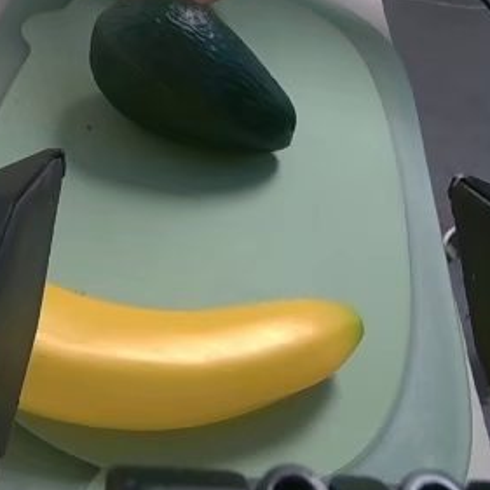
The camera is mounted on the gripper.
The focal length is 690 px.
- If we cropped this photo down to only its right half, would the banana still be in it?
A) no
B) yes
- A) no
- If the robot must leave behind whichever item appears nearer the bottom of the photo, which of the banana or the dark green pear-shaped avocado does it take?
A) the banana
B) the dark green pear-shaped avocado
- B) the dark green pear-shaped avocado
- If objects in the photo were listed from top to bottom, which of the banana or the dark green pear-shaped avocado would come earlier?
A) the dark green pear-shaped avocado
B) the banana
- A) the dark green pear-shaped avocado
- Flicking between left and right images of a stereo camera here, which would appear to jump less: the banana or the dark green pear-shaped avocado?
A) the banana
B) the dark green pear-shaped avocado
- B) the dark green pear-shaped avocado
